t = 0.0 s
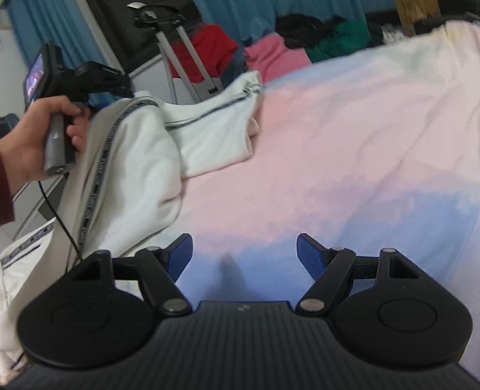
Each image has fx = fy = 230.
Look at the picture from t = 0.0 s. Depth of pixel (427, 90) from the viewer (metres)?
about 0.238 m
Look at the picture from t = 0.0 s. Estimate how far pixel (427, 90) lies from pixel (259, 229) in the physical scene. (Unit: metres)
about 0.320 m
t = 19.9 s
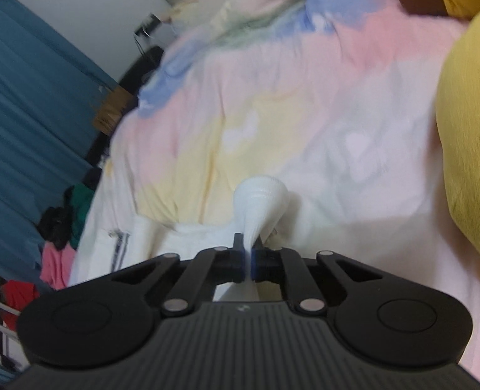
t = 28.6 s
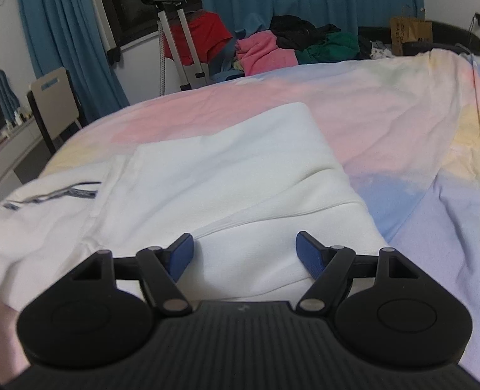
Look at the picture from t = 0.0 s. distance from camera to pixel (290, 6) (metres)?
about 1.161 m
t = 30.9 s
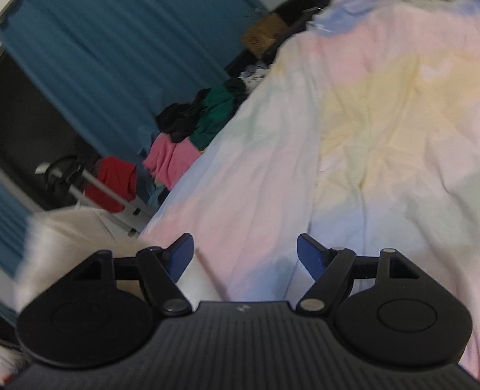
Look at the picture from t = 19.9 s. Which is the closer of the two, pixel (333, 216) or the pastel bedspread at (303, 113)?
pixel (333, 216)
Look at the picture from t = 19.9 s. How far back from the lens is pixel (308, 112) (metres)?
about 0.247 m
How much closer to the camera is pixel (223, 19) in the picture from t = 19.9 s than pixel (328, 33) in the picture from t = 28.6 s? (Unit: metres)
0.540 m
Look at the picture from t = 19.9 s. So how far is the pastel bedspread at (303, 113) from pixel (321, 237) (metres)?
about 0.144 m
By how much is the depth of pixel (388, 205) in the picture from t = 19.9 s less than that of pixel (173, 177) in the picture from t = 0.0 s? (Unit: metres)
0.134 m
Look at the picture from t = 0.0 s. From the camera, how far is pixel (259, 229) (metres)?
about 0.211 m
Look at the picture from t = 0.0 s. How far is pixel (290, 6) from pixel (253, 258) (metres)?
about 1.664 m
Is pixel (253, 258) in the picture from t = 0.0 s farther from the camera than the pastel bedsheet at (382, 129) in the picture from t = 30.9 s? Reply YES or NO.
NO
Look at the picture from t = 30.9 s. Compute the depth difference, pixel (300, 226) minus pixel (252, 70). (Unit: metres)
about -1.221 m
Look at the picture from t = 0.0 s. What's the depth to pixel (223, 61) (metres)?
about 1.131 m
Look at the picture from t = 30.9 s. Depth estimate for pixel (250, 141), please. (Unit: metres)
about 0.481 m
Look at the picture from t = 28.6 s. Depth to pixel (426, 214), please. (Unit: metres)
about 0.180 m
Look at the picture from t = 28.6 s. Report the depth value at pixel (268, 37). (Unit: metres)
about 1.189 m
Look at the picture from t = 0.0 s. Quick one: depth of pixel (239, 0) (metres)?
about 1.126 m
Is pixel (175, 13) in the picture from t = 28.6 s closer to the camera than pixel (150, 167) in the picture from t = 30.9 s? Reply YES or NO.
YES
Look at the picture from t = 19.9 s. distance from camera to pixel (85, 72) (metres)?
about 1.461 m
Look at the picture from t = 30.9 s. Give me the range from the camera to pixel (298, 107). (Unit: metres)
about 0.424 m
